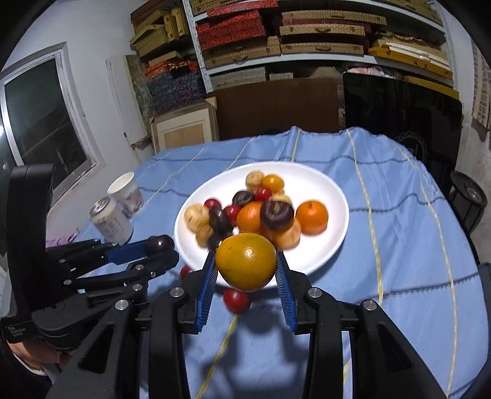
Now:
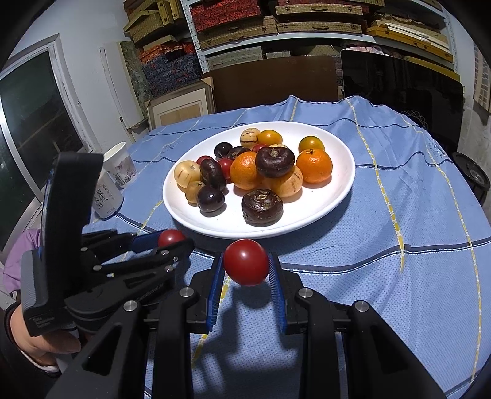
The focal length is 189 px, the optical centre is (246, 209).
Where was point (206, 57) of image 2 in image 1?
[210, 76]
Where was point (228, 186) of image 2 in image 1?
[233, 230]
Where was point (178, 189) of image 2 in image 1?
[188, 231]
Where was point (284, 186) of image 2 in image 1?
[284, 238]
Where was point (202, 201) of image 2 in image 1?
[212, 247]
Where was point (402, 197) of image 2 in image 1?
[389, 245]
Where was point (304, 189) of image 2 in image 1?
[302, 237]
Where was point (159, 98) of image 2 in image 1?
[163, 115]
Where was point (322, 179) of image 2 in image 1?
[318, 228]
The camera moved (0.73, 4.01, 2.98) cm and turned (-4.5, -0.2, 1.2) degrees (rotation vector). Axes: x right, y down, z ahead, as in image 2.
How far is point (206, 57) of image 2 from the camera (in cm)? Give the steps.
Same point in image 1: (210, 76)
Lens distortion: too large to triangulate
Depth ≈ 98.9 cm
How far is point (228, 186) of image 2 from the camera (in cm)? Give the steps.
Same point in image 1: (233, 230)
Lens distortion: small
With the camera's turn undone = (233, 230) rotated by (4.5, 0.2, -1.2) degrees = (234, 215)
Shift in y = 215 − 186 = 29 px
Pixels from centre = 215 − 209 = 6 px
Depth = (focal length × move down − pixels from centre × move ahead) ÷ shift = (189 × 4.01 − 6 × 2.98) ÷ 29 = (757.89 − 17.88) ÷ 29 = 740.01 ÷ 29 = 25.5 cm
